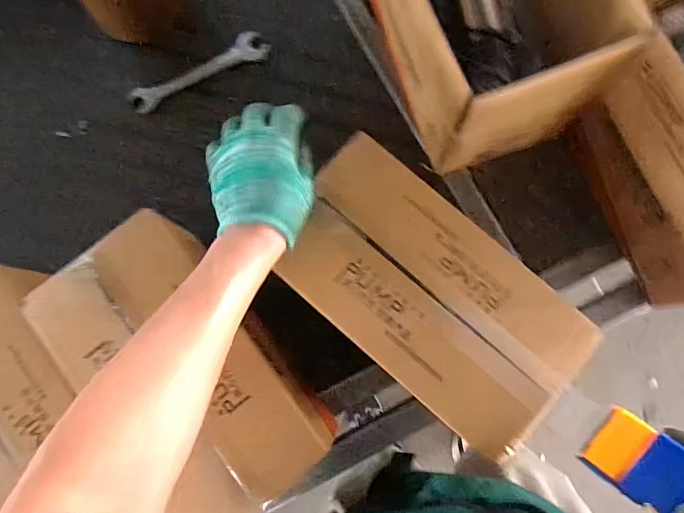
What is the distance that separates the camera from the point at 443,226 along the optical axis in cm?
46.9

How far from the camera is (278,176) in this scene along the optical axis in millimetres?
414

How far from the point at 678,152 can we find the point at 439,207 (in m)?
0.232

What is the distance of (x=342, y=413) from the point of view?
577mm

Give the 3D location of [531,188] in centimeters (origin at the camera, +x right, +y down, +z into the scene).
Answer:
(25.9, -9.2, 60.1)

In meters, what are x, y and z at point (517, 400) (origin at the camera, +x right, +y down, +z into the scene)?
(0.169, 0.140, 0.419)

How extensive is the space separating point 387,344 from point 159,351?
21.9cm

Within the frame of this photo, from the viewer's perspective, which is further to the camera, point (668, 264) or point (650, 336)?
point (650, 336)

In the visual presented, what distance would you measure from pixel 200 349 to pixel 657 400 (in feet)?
4.681

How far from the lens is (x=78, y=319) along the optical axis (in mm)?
495

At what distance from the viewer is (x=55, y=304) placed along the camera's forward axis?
0.494m

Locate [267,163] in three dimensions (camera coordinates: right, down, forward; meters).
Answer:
(-0.069, -0.086, 0.412)

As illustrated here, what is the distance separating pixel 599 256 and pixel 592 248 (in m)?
0.014

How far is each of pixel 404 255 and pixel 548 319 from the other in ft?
0.523

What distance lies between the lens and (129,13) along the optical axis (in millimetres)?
626

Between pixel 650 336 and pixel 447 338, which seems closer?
pixel 447 338

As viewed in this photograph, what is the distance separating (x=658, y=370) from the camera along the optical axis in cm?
126.6

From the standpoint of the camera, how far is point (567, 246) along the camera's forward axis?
600 millimetres

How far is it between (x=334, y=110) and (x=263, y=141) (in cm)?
26.4

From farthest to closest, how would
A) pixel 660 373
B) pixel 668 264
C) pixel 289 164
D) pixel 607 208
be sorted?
pixel 660 373 → pixel 607 208 → pixel 668 264 → pixel 289 164

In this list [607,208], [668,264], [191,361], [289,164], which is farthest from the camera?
[607,208]

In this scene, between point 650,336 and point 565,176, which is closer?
point 565,176

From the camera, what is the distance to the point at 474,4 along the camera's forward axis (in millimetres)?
558
